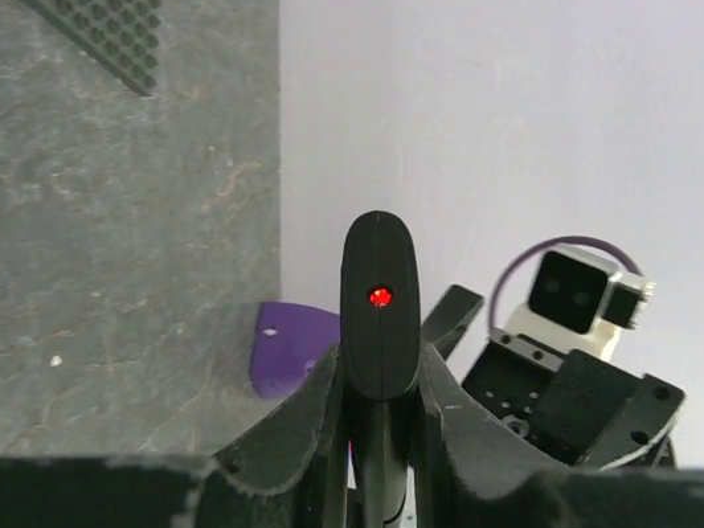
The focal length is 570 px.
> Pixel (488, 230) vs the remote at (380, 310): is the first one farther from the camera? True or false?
true
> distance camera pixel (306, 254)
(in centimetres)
approx. 86.3 centimetres
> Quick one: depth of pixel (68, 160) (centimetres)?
approx. 36.0 centimetres
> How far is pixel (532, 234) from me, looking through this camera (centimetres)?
approx. 81.5 centimetres
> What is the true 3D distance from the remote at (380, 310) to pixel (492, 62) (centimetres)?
approx. 80.9 centimetres
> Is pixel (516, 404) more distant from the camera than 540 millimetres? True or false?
false
